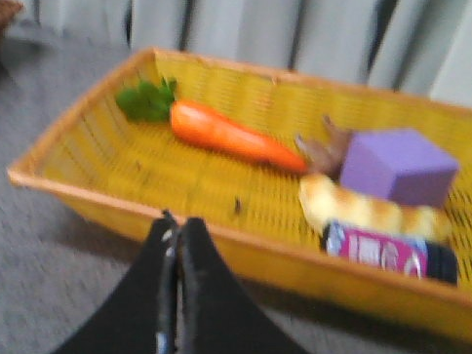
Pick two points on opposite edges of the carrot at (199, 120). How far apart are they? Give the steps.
Real size ≈ 18.4 cm
Endpoints: (126, 90), (305, 163)
Size in pixels = sqrt((305 - 126)^2 + (163 - 90)^2) = 193 px
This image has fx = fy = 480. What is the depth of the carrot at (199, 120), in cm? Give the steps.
Distance = focal length * real size / size in pixels = 480 * 18.4 / 193 = 45.8 cm
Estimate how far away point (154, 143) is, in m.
0.470
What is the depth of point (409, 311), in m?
0.282
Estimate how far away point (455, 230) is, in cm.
40.1
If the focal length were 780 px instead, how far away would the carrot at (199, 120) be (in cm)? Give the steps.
Distance = focal length * real size / size in pixels = 780 * 18.4 / 193 = 74.4 cm
